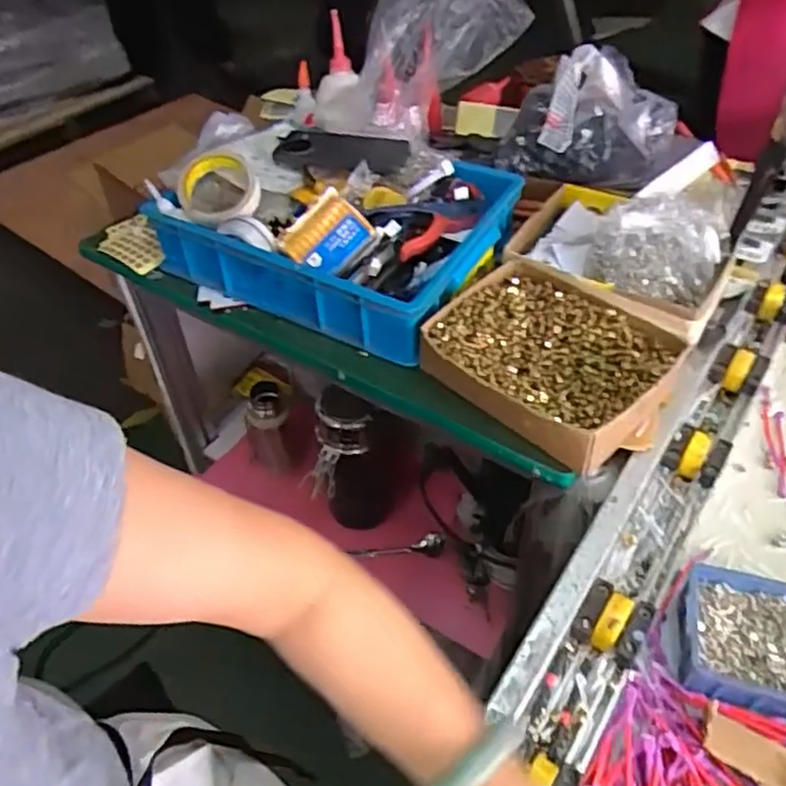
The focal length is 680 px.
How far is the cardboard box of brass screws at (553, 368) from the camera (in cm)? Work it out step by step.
Edges: (432, 316), (657, 428)
Real span ≈ 25.3 cm
Span in the image = √((657 − 432)² + (428 − 316)²) = 251 px
Distance from the camera = focal length × real span / span in the image = 680 × 25.3 / 251 = 68.5 cm
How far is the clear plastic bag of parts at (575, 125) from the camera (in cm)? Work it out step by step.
Edges: (613, 47), (542, 177)
Real span ≈ 19.8 cm
Span in the image = √((613 − 542)² + (177 − 47)²) = 148 px
Distance from the camera = focal length × real span / span in the image = 680 × 19.8 / 148 = 91.0 cm
